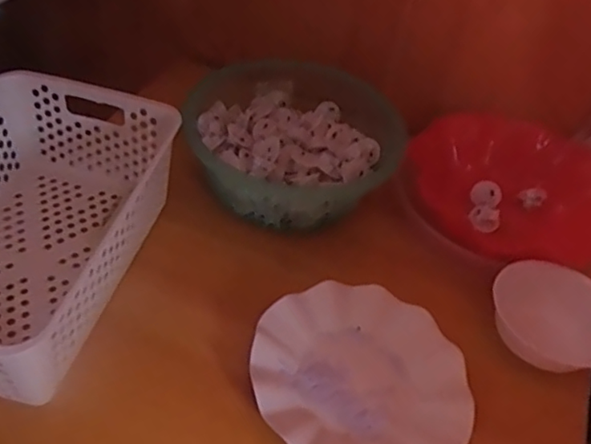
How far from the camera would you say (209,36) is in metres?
1.322

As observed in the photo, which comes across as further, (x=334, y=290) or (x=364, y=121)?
(x=364, y=121)

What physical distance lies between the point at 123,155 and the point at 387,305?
0.322 m

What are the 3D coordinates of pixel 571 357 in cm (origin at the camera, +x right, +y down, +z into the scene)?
(24.3, 12.0, 55.1)

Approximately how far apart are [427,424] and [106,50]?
74.8cm

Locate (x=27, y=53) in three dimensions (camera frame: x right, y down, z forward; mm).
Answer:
(-393, -248, 835)

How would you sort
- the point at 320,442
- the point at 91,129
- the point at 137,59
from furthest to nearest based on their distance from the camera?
the point at 137,59
the point at 91,129
the point at 320,442

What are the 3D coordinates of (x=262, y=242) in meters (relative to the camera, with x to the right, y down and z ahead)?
(-0.036, 0.022, 0.629)

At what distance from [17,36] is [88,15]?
0.337ft

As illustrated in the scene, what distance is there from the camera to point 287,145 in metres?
0.653

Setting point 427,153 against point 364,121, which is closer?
point 427,153

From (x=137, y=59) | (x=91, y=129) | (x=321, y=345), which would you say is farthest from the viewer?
(x=137, y=59)

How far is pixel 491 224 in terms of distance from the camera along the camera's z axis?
0.692 meters

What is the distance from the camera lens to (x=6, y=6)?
2.318ft

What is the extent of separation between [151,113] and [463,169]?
1.238 feet

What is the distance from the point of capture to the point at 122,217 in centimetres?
49.2

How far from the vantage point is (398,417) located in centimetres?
51.1

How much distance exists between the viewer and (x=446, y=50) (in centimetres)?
77.6

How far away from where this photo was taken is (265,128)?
0.661 m

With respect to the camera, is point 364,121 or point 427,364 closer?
point 427,364

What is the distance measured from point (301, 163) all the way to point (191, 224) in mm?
140

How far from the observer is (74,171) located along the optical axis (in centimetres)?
67.3

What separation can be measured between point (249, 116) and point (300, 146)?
0.221 ft
